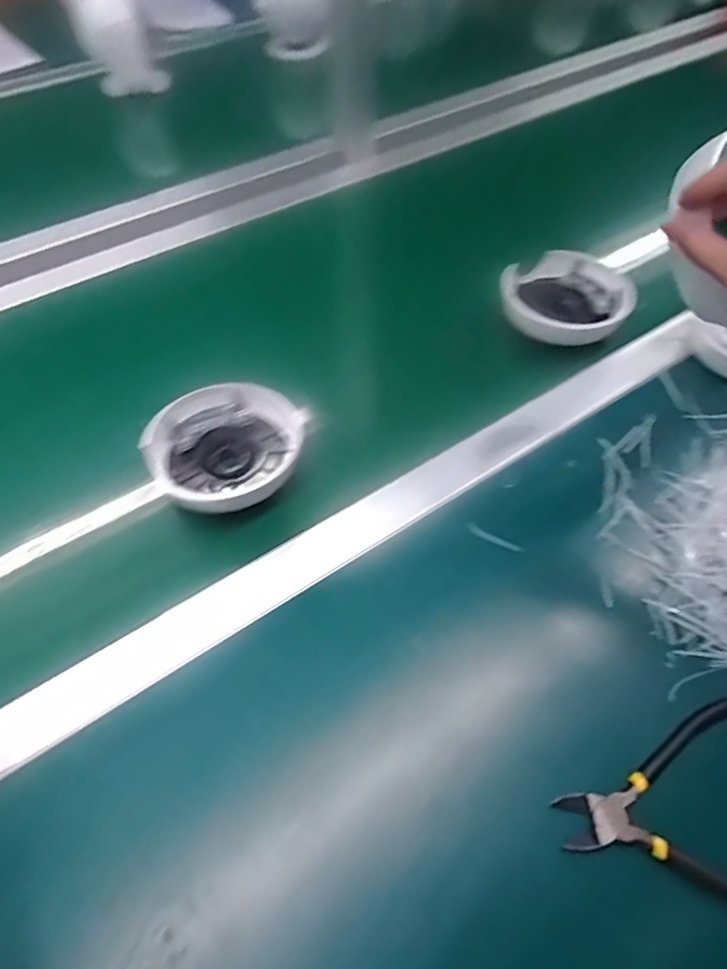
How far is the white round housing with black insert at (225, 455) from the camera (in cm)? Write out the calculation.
Edge pixels: (138, 443), (305, 443)
Physical size ≈ 13.5 cm
Apparent size = 305 - 138 = 167 px
Focal length ≈ 580 px
Distance from the camera = focal length * physical size / apparent size = 580 * 13.5 / 167 = 46.9 cm
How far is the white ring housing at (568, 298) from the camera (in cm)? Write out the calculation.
Edge pixels: (499, 298), (637, 298)
Physical size ≈ 13.5 cm
Apparent size = 637 - 499 = 138 px
Distance from the camera = focal length * physical size / apparent size = 580 * 13.5 / 138 = 56.7 cm
